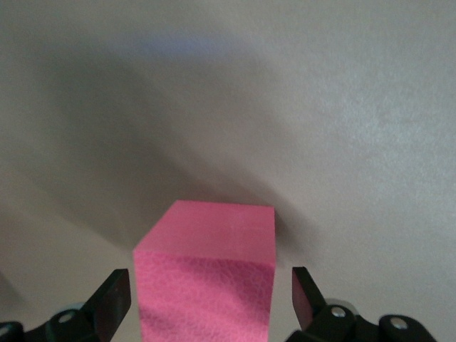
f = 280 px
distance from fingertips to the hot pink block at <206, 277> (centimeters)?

approximately 5.1 centimeters

